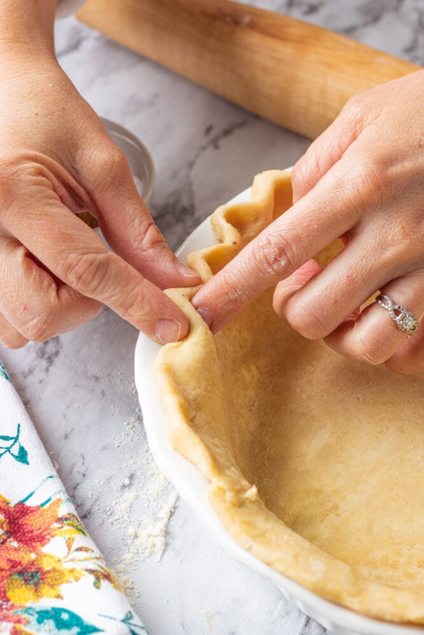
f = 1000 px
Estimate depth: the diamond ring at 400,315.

approx. 36.1 centimetres

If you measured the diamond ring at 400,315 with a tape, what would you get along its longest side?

approx. 1.9 centimetres

